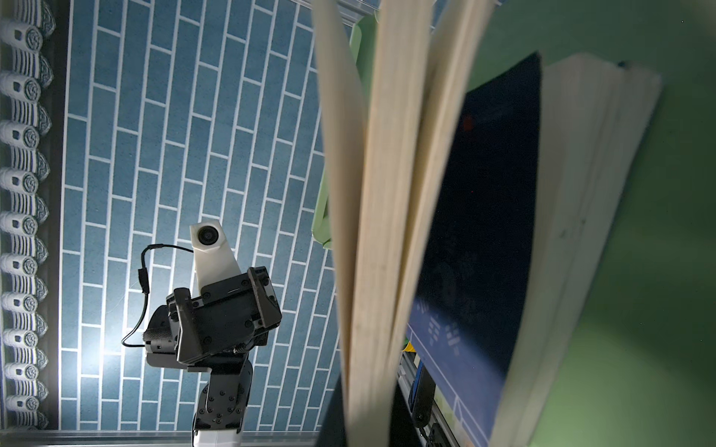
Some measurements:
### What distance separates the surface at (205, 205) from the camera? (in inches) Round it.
22 inches

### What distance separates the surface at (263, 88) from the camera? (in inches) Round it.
21 inches

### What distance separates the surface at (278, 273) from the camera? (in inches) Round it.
24 inches

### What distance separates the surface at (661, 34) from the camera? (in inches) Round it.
3 inches

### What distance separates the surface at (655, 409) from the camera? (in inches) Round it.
3 inches

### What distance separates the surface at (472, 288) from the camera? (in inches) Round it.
4 inches

